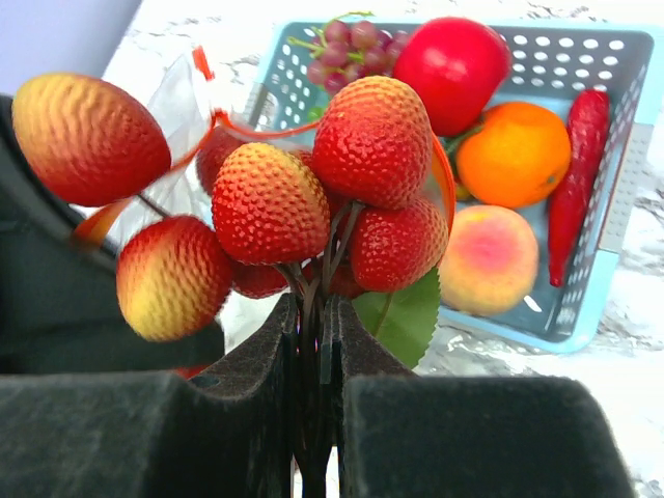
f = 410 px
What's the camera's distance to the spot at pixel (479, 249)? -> 270 millimeters
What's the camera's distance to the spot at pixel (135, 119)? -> 108 millimeters
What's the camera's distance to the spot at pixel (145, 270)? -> 116 millimeters
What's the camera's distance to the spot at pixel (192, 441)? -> 33 millimeters
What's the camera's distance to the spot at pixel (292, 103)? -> 397 millimeters
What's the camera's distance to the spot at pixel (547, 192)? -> 292 millimeters
